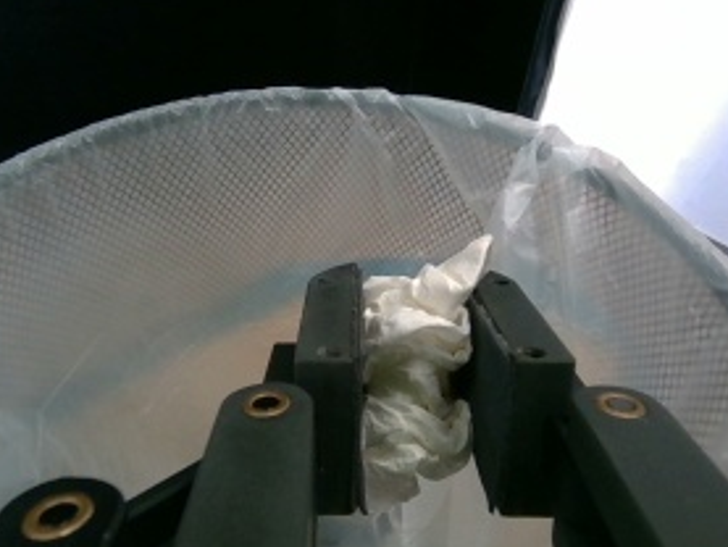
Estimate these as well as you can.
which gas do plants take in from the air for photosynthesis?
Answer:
carbon dioxide
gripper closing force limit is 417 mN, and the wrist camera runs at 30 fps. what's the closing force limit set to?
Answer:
417 mN
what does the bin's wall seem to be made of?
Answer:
it looks like a fine mesh, maybe metal wire.
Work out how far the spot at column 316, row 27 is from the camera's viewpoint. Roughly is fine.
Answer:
about 139 cm
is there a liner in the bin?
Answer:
yes, there is
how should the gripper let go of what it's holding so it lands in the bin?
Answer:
open the jaws over the bin
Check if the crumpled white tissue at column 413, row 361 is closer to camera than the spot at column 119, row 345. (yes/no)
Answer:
yes
